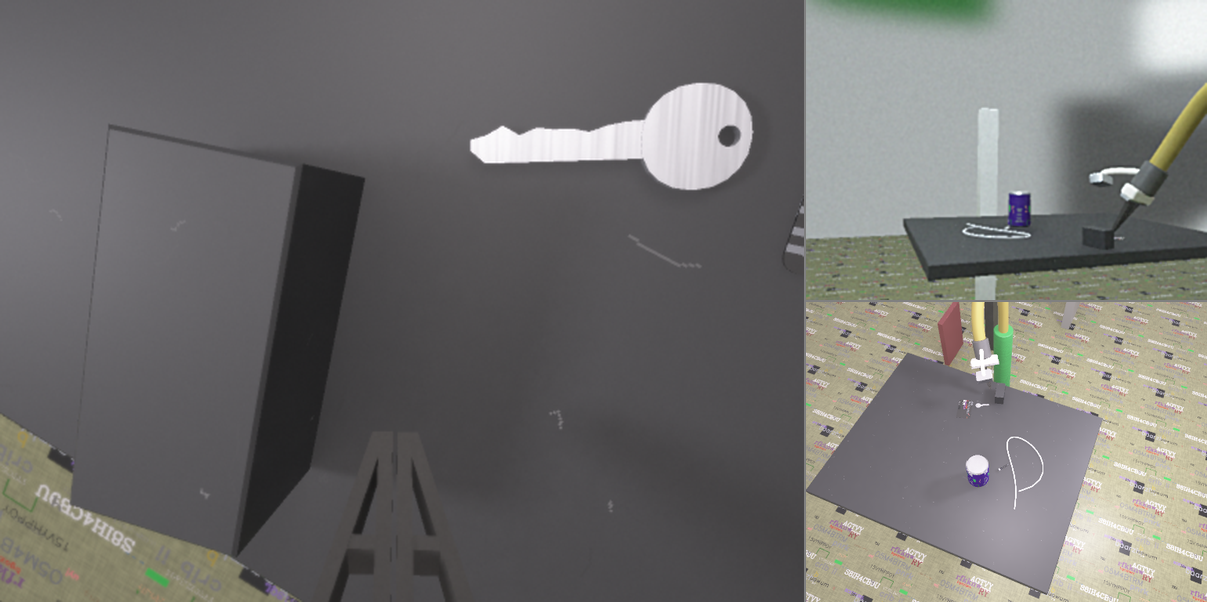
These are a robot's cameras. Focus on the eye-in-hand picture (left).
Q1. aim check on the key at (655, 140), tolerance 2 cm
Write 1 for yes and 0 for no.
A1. 0

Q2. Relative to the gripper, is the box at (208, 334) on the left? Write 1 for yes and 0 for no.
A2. 1

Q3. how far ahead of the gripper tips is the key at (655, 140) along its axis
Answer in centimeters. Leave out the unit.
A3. 4.7

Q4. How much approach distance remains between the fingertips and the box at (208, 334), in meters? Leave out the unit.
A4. 0.006

